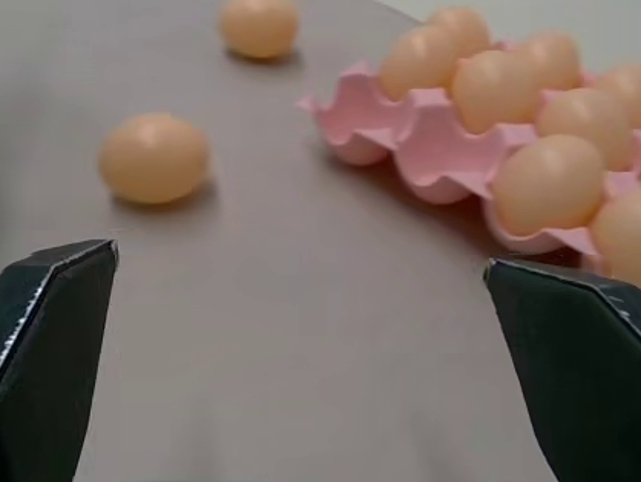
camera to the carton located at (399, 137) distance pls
0.291 meters or so.
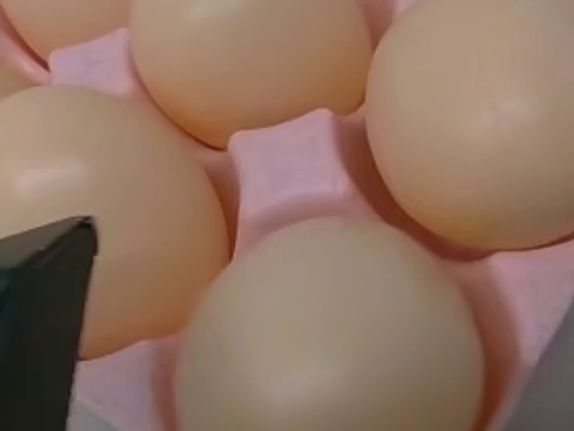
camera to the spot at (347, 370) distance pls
0.093 meters or so.
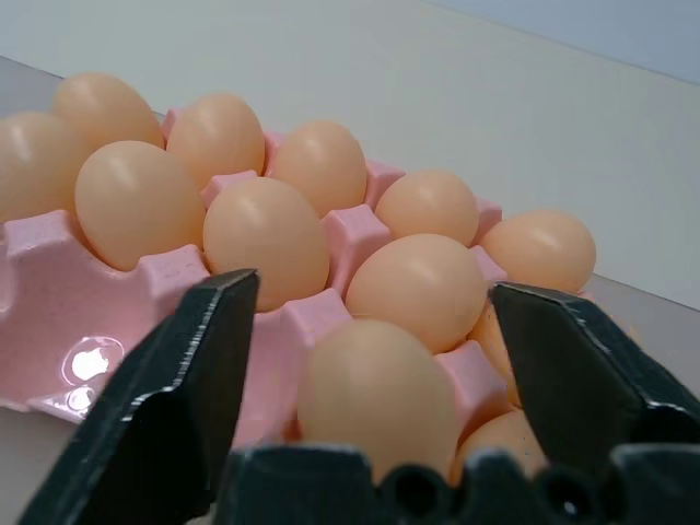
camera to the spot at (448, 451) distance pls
0.098 meters or so.
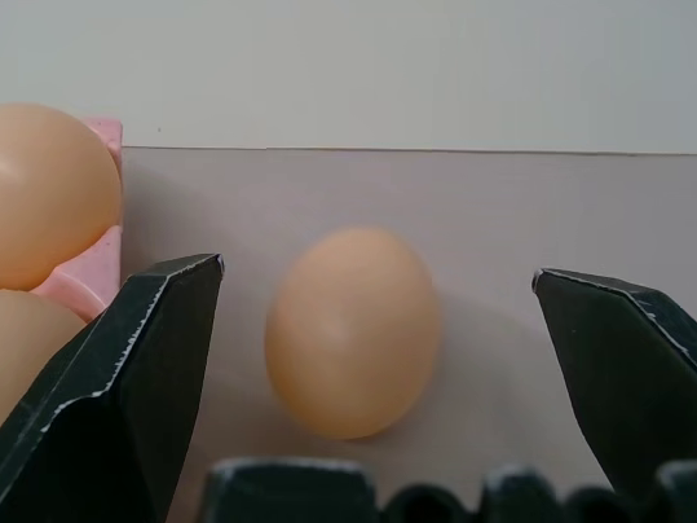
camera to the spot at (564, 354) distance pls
0.092 meters or so.
